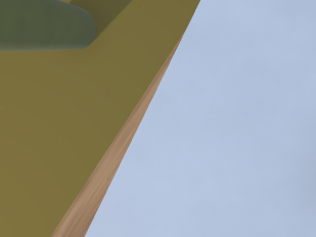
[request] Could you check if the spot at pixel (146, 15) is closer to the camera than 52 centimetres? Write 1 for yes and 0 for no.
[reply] 0
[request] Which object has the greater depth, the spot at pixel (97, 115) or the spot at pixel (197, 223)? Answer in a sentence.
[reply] Depth comparison of the spot at pixel (97, 115) and the spot at pixel (197, 223): the farther is the spot at pixel (97, 115).
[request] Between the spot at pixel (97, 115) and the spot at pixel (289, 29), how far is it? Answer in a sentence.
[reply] Measured in 3D, the distance from the spot at pixel (289, 29) to the spot at pixel (97, 115) is 68.5 centimetres.
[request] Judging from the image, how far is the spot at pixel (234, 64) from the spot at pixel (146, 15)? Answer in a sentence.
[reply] The estimated distance from the spot at pixel (146, 15) to the spot at pixel (234, 64) is 62.3 centimetres.
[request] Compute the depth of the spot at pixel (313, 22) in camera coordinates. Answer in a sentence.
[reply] The camera is separated from the spot at pixel (313, 22) by 25.6 centimetres.
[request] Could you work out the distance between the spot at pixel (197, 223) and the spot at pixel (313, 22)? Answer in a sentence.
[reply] The real-world distance between the spot at pixel (197, 223) and the spot at pixel (313, 22) is approximately 15.8 centimetres.
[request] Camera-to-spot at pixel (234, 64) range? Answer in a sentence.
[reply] Measured from the camera, the spot at pixel (234, 64) is 26.6 centimetres away.
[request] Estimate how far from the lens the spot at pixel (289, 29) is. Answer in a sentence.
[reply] The spot at pixel (289, 29) appears at a camera distance of 25.9 centimetres.
